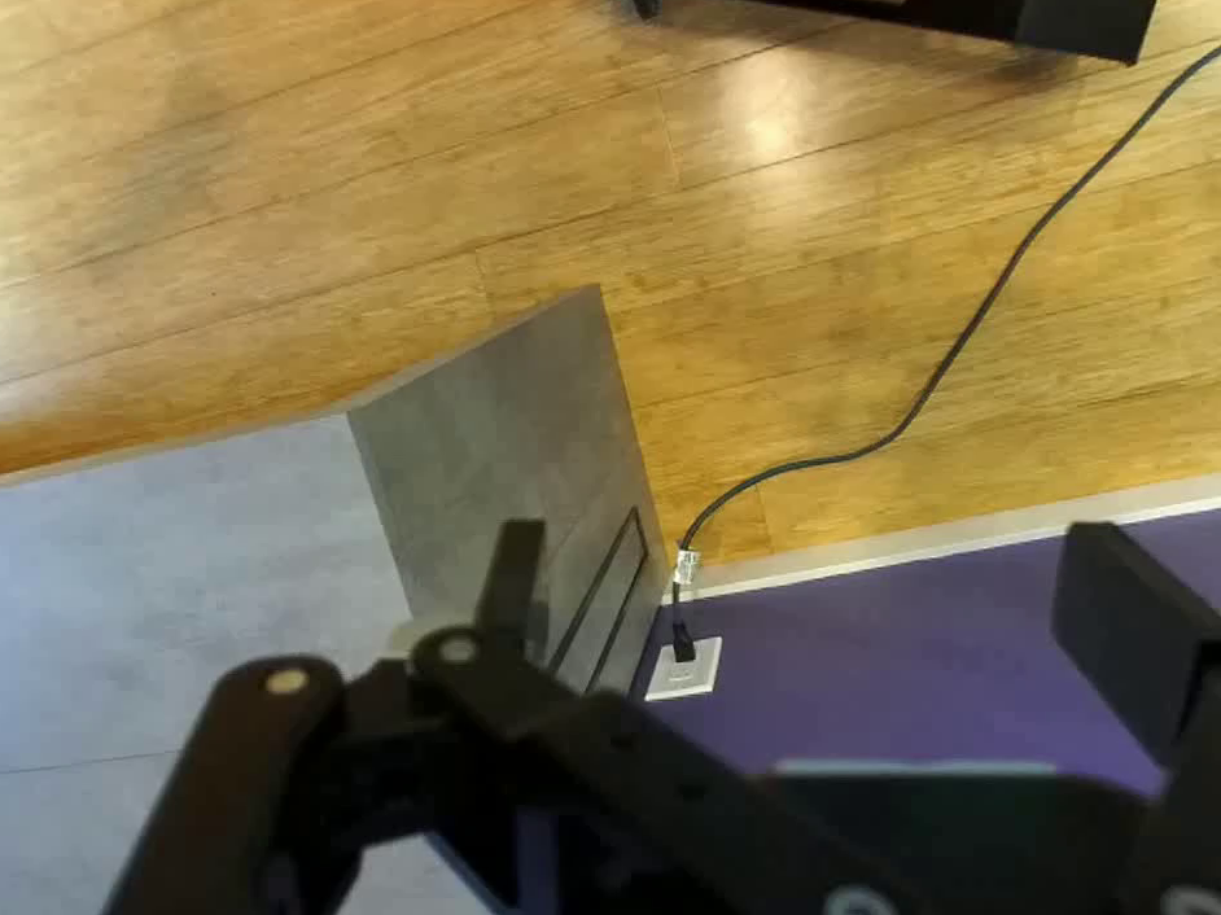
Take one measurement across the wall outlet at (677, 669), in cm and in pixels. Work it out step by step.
Physical size ≈ 7.9 cm
Edge pixels: (652, 674), (718, 663)
Apparent size = √((718 − 652)² + (674 − 663)²) = 67 px
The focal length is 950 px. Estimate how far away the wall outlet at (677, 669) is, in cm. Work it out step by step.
Depth = focal length × physical size / apparent size = 950 × 7.9 / 67 = 112.0 cm
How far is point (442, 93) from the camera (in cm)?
120.5
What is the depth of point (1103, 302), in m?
1.15
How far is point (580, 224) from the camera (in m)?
1.23
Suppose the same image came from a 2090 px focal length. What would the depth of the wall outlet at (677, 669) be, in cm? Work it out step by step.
Depth = focal length × physical size / apparent size = 2090 × 7.9 / 67 = 246.4 cm
